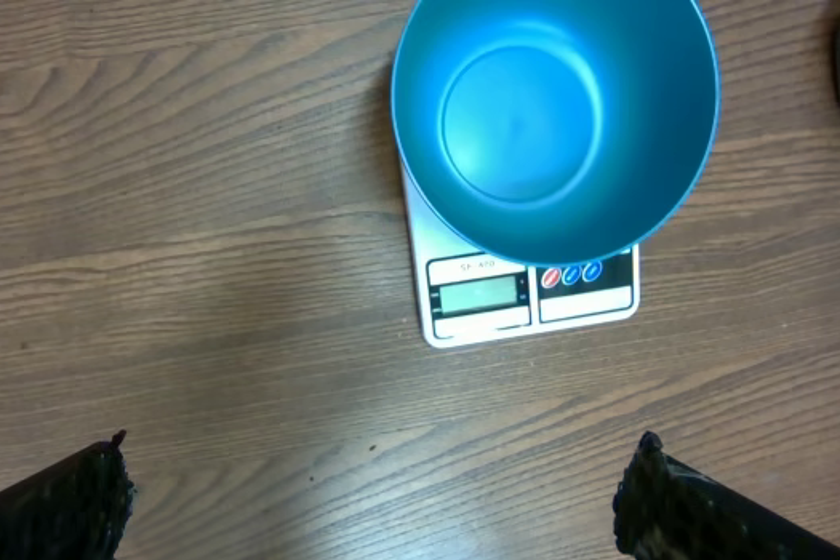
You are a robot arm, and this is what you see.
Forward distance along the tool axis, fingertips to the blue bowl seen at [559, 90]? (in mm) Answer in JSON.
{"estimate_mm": 273}
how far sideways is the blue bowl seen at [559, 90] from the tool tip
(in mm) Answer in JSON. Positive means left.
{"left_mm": -108}
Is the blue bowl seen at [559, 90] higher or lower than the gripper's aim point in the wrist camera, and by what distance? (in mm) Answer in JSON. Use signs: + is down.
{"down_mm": -41}
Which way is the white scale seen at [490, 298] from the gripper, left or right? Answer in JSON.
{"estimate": "right"}
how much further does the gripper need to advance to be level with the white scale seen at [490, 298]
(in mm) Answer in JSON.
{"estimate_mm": 241}
